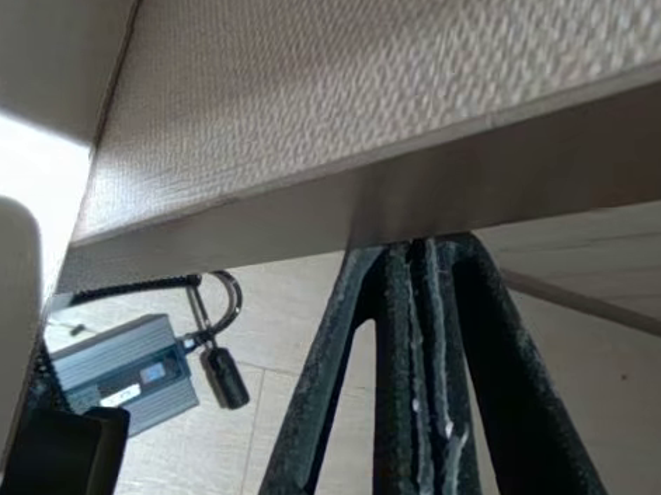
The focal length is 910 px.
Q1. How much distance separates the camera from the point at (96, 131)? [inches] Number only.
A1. 6.2

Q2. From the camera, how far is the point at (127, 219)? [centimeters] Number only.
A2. 13.7

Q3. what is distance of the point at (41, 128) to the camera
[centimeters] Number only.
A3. 15.4

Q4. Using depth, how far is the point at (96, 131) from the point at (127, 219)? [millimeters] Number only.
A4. 29

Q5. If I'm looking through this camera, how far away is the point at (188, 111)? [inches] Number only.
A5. 4.9

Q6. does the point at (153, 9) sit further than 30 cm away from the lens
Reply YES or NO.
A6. NO

